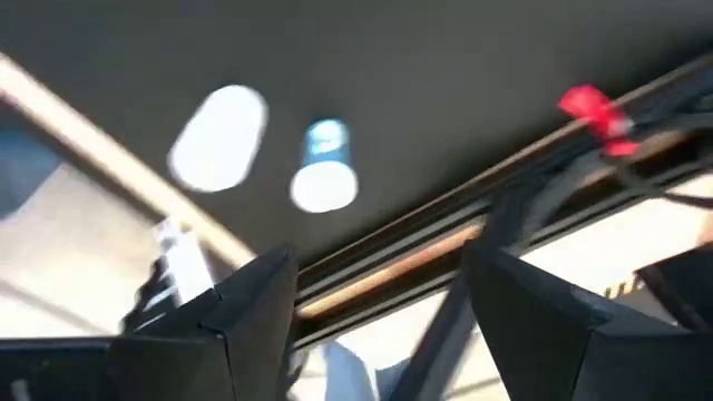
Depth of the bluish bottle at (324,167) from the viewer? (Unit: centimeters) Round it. 18
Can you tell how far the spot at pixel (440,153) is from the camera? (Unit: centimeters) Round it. 24
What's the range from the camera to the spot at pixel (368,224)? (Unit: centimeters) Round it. 27
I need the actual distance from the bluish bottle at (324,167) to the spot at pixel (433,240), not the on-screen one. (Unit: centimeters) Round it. 12
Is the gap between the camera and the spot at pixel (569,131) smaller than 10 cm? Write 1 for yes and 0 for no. 0
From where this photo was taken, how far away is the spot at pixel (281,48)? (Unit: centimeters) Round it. 19
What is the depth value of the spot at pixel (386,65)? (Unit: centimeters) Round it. 20
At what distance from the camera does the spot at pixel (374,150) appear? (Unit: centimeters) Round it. 24
